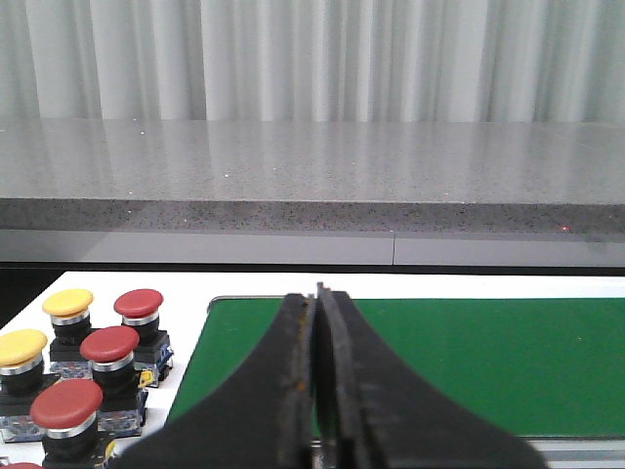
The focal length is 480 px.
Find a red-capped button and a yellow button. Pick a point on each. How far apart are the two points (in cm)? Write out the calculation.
Red-capped button: pixel (65, 405), depth: about 28.1 cm
Yellow button: pixel (20, 346), depth: about 33.3 cm
Offset across the image: about 6.1 cm
Depth offset = 33.3 - 28.1 = 5.2 cm
Straight-line distance = sqrt(offset across the image^2 + depth offset^2) = sqrt(6.1^2 + 5.2^2) = 8.0 cm
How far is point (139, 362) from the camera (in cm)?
39.6
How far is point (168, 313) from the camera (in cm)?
51.3
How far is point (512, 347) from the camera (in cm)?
34.2
